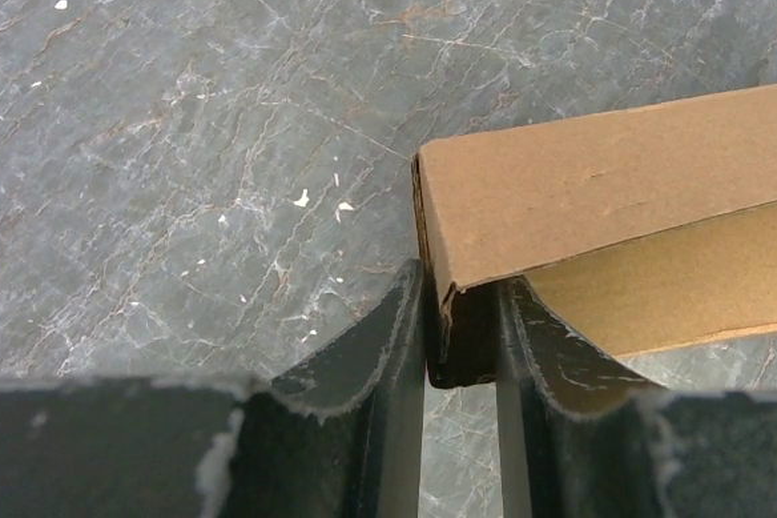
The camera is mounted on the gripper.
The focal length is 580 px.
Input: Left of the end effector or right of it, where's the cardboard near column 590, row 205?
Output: Right.
